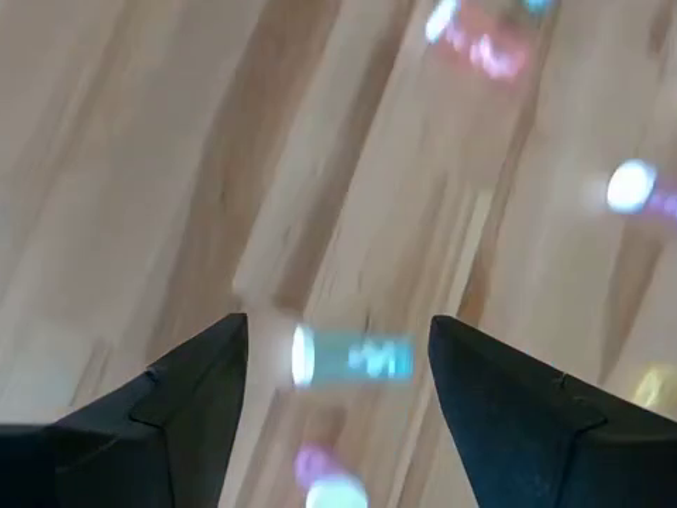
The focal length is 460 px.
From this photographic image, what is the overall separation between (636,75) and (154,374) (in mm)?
380

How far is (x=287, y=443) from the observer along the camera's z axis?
255mm

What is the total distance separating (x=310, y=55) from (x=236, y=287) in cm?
14.8

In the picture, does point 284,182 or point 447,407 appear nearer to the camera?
point 447,407

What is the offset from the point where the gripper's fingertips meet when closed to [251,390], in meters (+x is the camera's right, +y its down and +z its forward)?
(-0.051, 0.057, 0.144)

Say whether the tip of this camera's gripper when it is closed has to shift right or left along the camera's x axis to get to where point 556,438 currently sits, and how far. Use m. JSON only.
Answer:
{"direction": "right", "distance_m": 0.028}

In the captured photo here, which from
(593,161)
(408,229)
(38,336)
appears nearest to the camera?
(38,336)

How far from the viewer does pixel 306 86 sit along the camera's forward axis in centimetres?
27.7

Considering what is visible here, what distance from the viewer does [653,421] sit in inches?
2.55

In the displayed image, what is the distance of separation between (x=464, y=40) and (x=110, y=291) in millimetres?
267

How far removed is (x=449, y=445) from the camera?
10.89 inches

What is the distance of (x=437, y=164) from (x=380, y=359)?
126mm

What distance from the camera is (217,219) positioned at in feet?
0.85

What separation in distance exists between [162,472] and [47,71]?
270 mm

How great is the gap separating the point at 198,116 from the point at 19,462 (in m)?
0.26

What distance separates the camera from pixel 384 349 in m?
0.27

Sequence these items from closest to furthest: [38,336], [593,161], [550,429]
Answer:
1. [550,429]
2. [38,336]
3. [593,161]

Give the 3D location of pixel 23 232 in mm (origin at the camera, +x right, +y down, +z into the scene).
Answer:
(-170, -12, 234)

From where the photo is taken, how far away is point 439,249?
0.942 ft

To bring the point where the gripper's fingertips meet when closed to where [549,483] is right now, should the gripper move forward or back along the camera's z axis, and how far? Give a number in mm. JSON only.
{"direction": "back", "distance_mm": 42}

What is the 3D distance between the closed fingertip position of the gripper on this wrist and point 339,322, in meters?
0.16

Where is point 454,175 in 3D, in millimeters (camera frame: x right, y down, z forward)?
(73, -49, 294)

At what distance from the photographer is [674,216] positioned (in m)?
0.33

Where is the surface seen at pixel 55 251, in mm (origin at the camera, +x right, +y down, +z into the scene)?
(-154, -1, 237)

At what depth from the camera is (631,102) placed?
0.33 metres

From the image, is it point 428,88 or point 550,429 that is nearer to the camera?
point 550,429
